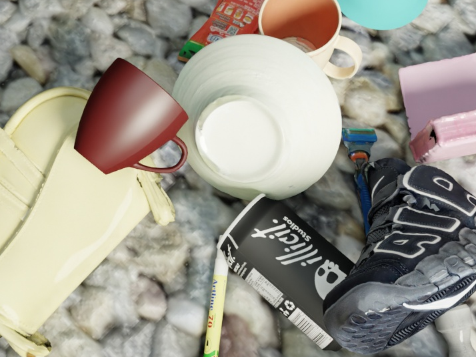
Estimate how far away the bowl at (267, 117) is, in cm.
58.9
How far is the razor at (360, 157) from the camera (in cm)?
63.7
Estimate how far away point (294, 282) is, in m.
0.542
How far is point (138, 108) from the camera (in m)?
0.522
